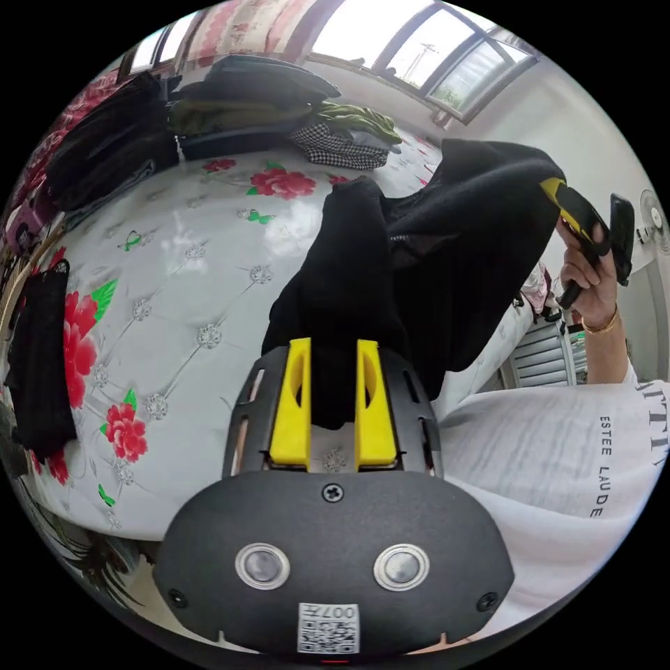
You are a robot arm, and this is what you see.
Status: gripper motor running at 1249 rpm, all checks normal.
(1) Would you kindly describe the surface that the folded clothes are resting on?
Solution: They are resting on a pale bed surface printed with red flowers and green leaves.
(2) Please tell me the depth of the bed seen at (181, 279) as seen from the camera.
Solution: Estimated at 23.8 centimetres.
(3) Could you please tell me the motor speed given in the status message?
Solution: 1249 rpm
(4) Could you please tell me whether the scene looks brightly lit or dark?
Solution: The scene looks brightly lit, with daylight coming in through the windows.
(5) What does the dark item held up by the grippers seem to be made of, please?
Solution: It seems to be made of soft fabric.
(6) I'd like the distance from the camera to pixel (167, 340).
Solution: Roughly 21.2 centimetres.
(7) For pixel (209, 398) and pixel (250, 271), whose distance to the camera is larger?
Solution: I think pixel (250, 271).
